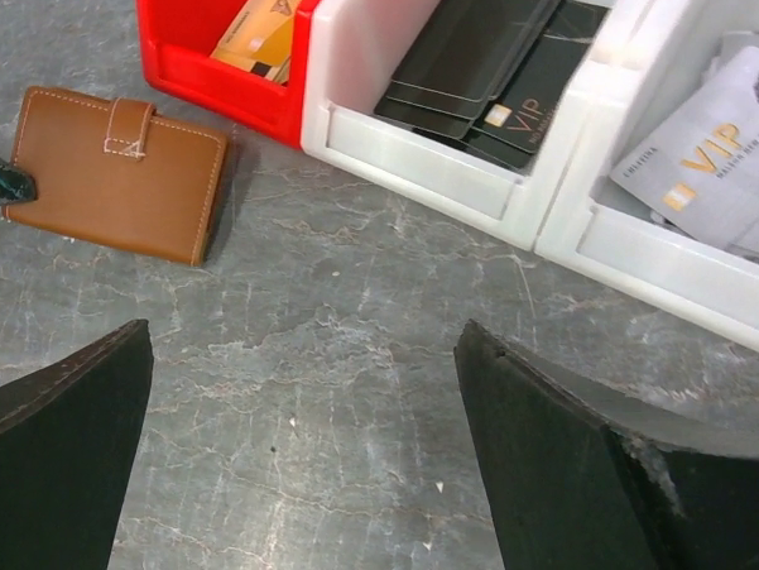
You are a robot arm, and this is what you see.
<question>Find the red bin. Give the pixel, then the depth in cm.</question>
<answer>(195, 39), 33 centimeters</answer>
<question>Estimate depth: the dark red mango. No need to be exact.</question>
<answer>I can't find the dark red mango in this picture.</answer>
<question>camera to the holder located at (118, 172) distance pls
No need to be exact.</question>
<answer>It's roughly 28 centimeters from the lens.</answer>
